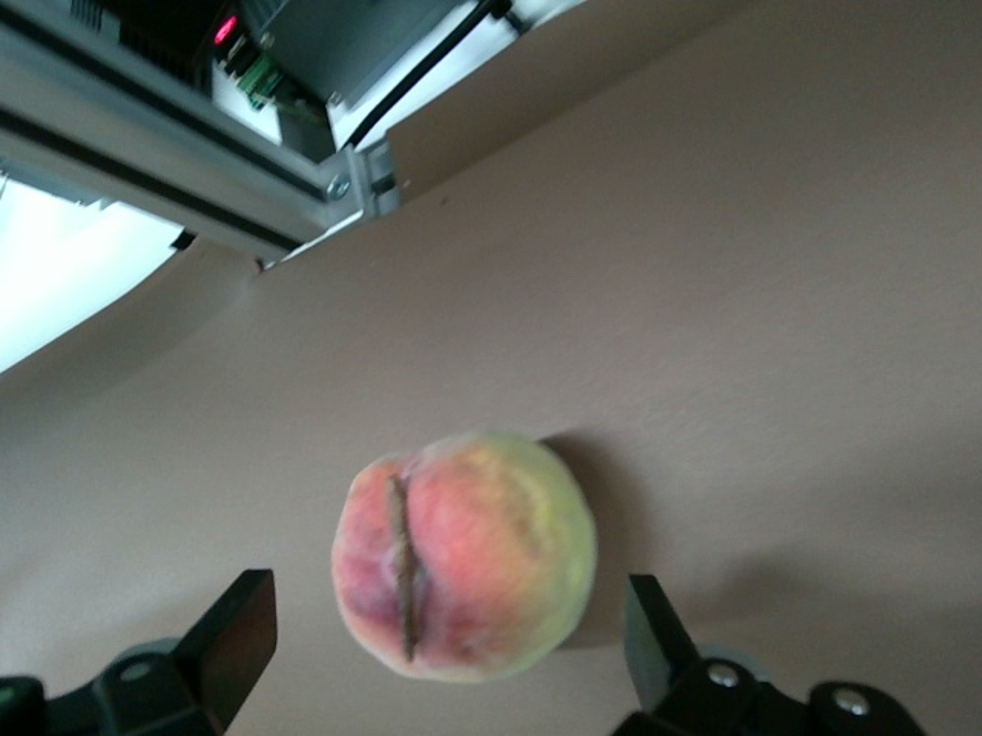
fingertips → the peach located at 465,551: 11 millimeters
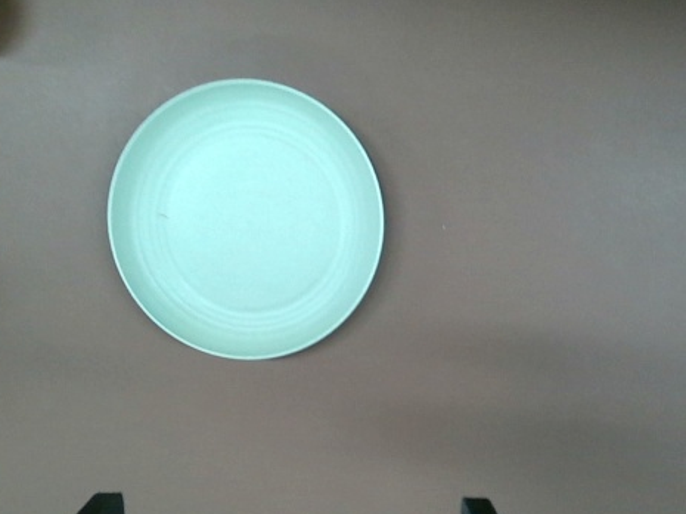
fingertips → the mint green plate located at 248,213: 355 millimeters
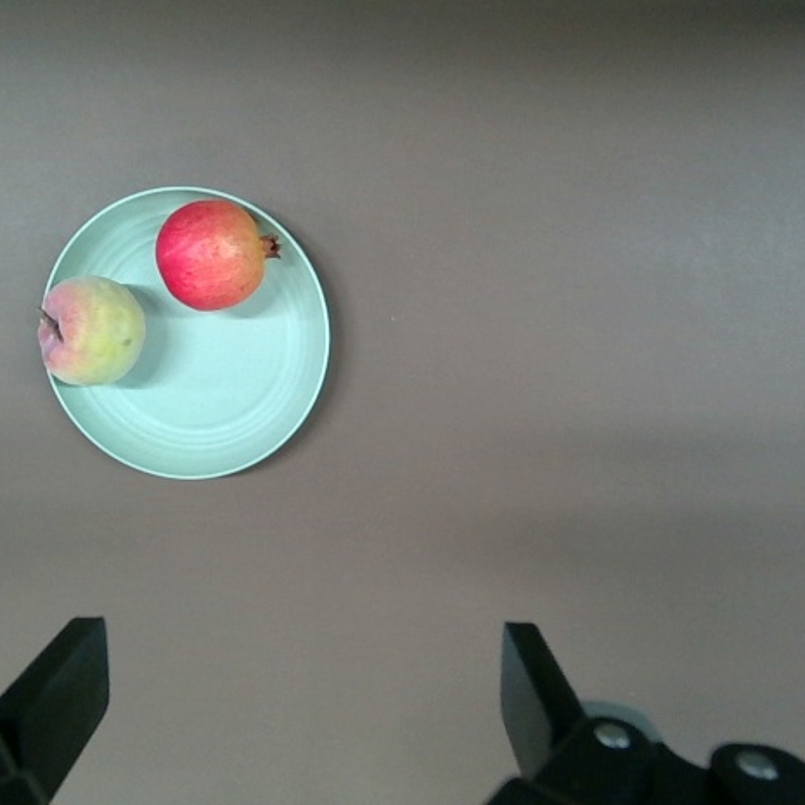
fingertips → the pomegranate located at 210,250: 350 millimeters
